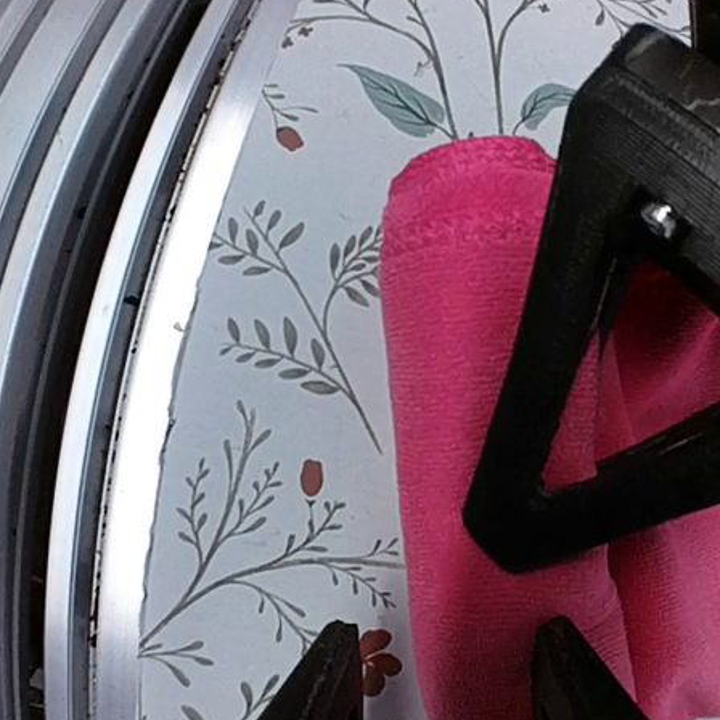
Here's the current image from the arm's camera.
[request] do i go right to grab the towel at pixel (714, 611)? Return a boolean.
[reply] true
